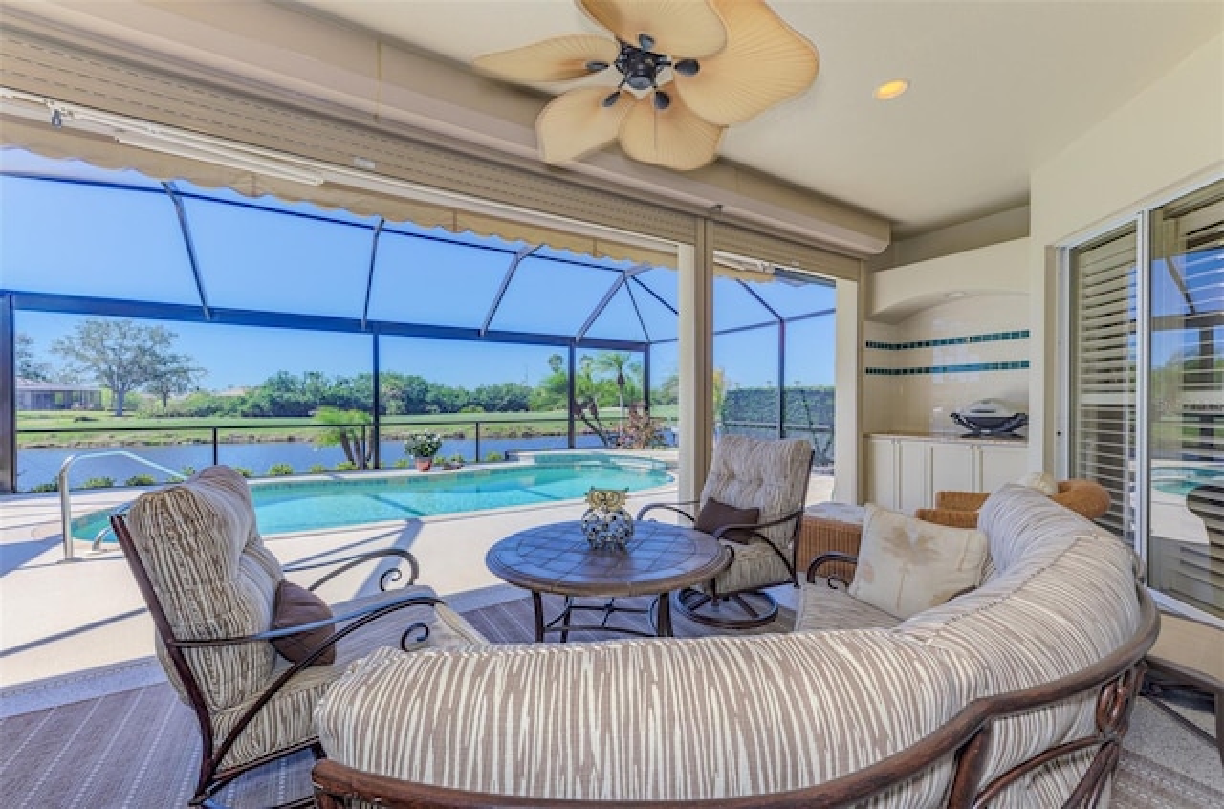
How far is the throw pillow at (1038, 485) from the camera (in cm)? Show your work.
Endpoints: (1023, 476), (1058, 492)
Real size ≈ 16.7 cm
Apparent size = √((1058 - 1023)² + (492 - 476)²) = 38 px
Focal length ≈ 520 px
Depth = focal length × real size / apparent size = 520 × 16.7 / 38 = 228.5 cm
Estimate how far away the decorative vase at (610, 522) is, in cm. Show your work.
Endpoints: (606, 488), (606, 548)
Real size ≈ 27.0 cm
Apparent size = 548 - 488 = 60 px
Depth = focal length × real size / apparent size = 520 × 27.0 / 60 = 234.0 cm
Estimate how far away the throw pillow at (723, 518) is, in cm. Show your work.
Endpoints: (694, 521), (758, 535)
Real size ≈ 36.8 cm
Apparent size = √((758 - 694)² + (535 - 521)²) = 66 px
Depth = focal length × real size / apparent size = 520 × 36.8 / 66 = 289.9 cm
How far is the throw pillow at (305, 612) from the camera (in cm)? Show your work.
Endpoints: (293, 583), (293, 663)
Real size ≈ 24.7 cm
Apparent size = 663 - 583 = 80 px
Depth = focal length × real size / apparent size = 520 × 24.7 / 80 = 160.6 cm
